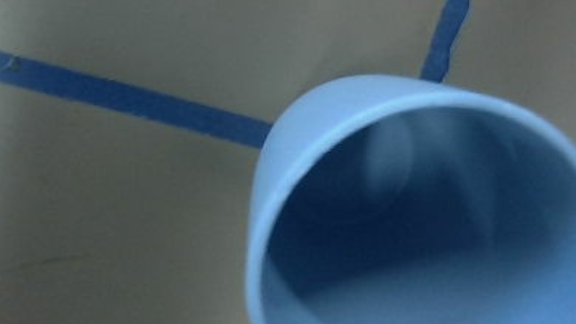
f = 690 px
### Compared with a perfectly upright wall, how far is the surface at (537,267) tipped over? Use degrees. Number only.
13

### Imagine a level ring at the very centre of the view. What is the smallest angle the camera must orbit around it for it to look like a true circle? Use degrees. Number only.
15

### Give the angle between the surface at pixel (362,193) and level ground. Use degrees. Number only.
1

